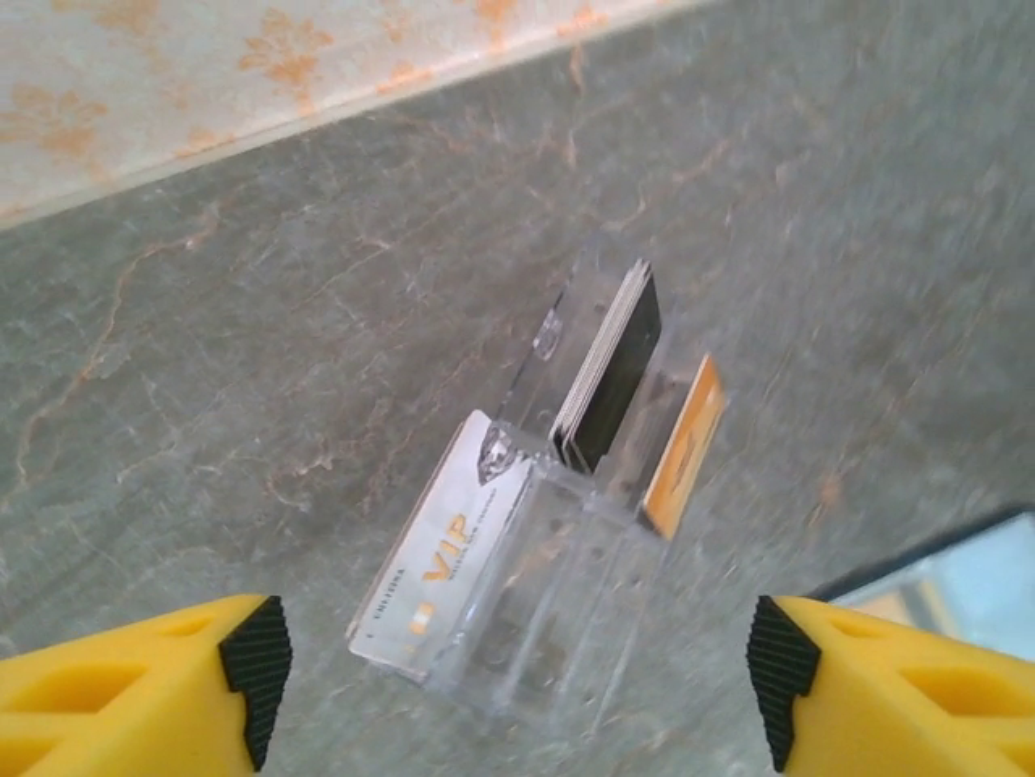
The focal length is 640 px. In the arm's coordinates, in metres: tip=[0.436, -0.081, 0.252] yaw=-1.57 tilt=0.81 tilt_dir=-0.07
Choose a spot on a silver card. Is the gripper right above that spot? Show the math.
Silver card: at (440, 559)
Spot straight below the gripper: (490, 629)
Gap right in the image ≈ -0.020 m
Gap up in the image ≈ 0.024 m
Image right, in the arm's axes = (cos(yaw), sin(yaw)) = (cos(-1.57), sin(-1.57)) = (0.001, -1.000)
Image up, in the arm's axes = (-sin(yaw), cos(yaw)) = (1.000, 0.001)
Move = gap right * image right + gap up * image up = -0.020 * (0.001, -1.000) + 0.024 * (1.000, 0.001) = (0.024, 0.020) m
Goal = tip + move = (0.436, -0.081) + (0.024, 0.020) = (0.460, -0.061) m
Distance to move = sqrt(0.024^2 + 0.020^2) = 0.031 m
Lined up (within 0.02 m)? 0.031 >= 0.02, so no
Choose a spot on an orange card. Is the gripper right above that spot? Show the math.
Orange card: at (683, 445)
Spot straight below the gripper: (490, 629)
Gap right in the image ≈ 0.094 m
Gap up in the image ≈ 0.084 m
Image right, in the arm's axes = (cos(yaw), sin(yaw)) = (cos(-1.57), sin(-1.57)) = (0.001, -1.000)
Image up, in the arm's axes = (-sin(yaw), cos(yaw)) = (1.000, 0.001)
Move = gap right * image right + gap up * image up = 0.094 * (0.001, -1.000) + 0.084 * (1.000, 0.001) = (0.084, -0.094) m
Goal = tip + move = (0.436, -0.081) + (0.084, -0.094) = (0.520, -0.175) m
Distance to move = sqrt(0.084^2 + (-0.094)^2) = 0.126 m
Lined up (within 0.02 m)? 0.126 >= 0.02, so no
